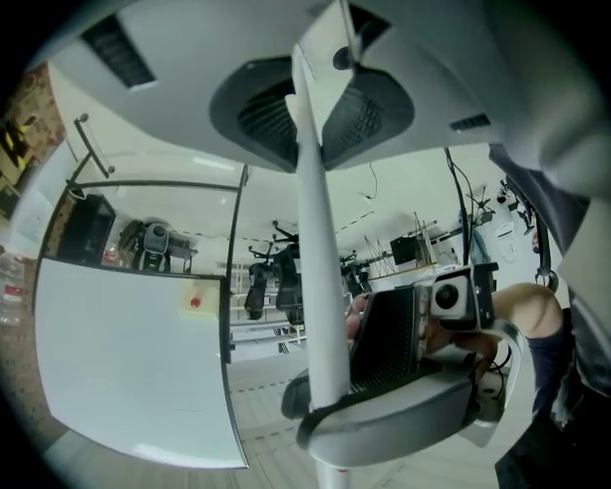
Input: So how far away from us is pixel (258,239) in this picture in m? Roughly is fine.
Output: 2.2 metres
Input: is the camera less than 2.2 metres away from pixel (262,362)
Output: no
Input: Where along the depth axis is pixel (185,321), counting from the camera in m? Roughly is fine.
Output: 0.4 metres
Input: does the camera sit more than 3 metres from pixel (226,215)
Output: no
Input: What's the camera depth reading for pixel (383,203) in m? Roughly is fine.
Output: 1.5 metres
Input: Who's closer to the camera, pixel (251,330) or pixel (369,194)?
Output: pixel (369,194)
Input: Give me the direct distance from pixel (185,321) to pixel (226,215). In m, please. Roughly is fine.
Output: 1.3 metres
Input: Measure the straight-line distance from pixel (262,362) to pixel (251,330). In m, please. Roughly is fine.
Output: 0.9 metres
